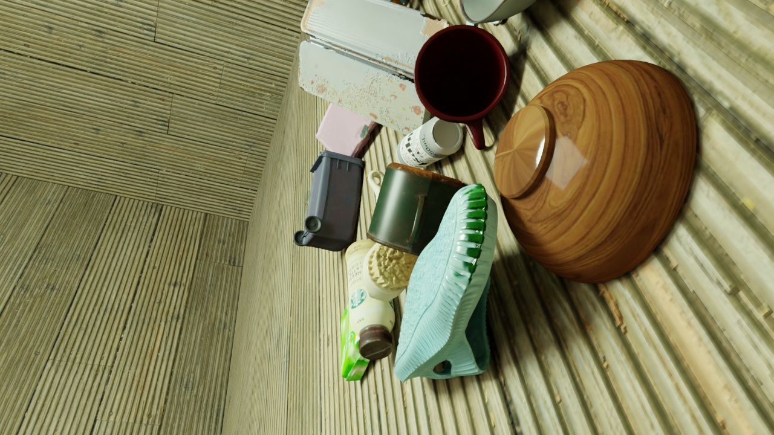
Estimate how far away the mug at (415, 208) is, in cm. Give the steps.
Edge pixels: (426, 170), (402, 251)
True span ≈ 8.5 cm
Apparent span = √((426 - 402)² + (251 - 170)²) = 84 px
Focal length ≈ 550 px
Depth = focal length · true span / apparent span = 550 · 8.5 / 84 = 55.7 cm
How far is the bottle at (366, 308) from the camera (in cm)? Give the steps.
Edge pixels: (361, 239), (375, 360)
True span ≈ 15.3 cm
Apparent span = √((375 - 361)² + (360 - 239)²) = 122 px
Depth = focal length · true span / apparent span = 550 · 15.3 / 122 = 69.0 cm
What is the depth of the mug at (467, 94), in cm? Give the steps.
Edge pixels: (475, 26), (476, 148)
True span ≈ 12.0 cm
Apparent span = √((476 - 475)² + (148 - 26)²) = 122 px
Depth = focal length · true span / apparent span = 550 · 12.0 / 122 = 54.1 cm
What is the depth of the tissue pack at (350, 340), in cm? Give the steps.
Edge pixels: (347, 307), (349, 381)
True span ≈ 10.0 cm
Apparent span = √((349 - 347)² + (381 - 307)²) = 74 px
Depth = focal length · true span / apparent span = 550 · 10.0 / 74 = 74.3 cm
